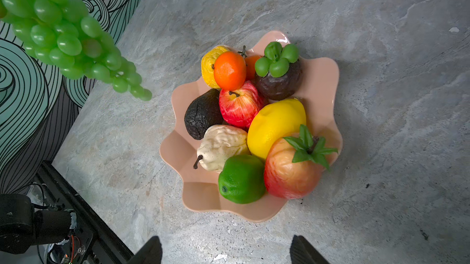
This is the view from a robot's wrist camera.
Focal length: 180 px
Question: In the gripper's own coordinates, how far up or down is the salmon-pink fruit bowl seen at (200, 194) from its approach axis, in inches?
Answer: Down: 3.0 inches

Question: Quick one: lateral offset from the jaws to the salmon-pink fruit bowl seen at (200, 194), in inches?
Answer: Left: 1.2 inches

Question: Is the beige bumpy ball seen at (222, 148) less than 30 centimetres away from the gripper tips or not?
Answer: Yes

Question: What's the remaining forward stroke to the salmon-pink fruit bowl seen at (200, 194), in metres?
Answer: Roughly 0.124 metres

